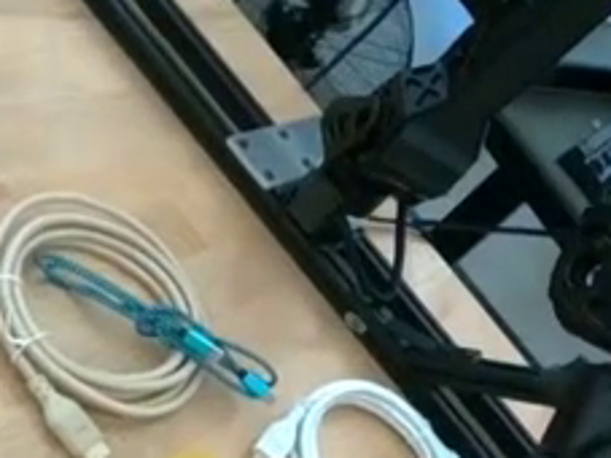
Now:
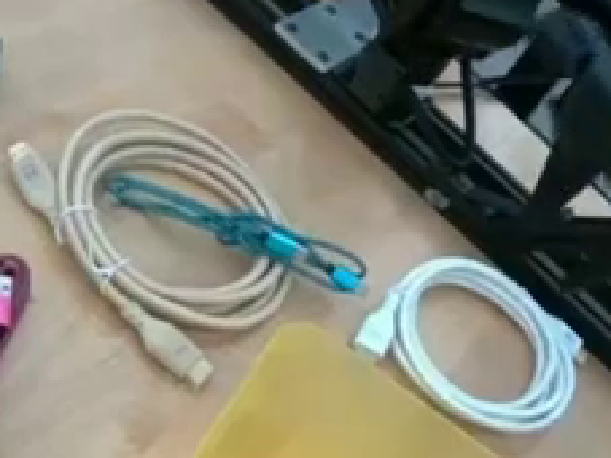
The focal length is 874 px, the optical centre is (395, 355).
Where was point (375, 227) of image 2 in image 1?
[292, 341]
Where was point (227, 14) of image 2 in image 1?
[185, 122]
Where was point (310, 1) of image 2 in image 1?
[265, 122]
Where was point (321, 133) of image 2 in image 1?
[255, 245]
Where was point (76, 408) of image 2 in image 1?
out of view
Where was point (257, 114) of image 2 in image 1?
[196, 217]
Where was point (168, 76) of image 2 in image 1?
[116, 169]
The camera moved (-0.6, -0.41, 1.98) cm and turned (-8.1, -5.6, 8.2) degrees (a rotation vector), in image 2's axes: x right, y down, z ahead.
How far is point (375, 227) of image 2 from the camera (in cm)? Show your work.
Match in image 1: (292, 341)
Lens distortion: small
With the camera's turn undone = (292, 341) rotated by (8.1, 5.6, -8.2) degrees = (367, 226)
Disparity in x = 367 - 375 = -8 px, too small to triangulate
Depth by eye ≈ 60.2 cm
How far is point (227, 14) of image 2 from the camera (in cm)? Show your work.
Match in image 1: (185, 122)
Lens distortion: small
With the camera's turn undone = (185, 122) rotated by (8.1, 5.6, -8.2) degrees = (225, 18)
Disparity in y = 18 - 14 = 4 px, too small to triangulate
Depth by eye ≈ 64.3 cm
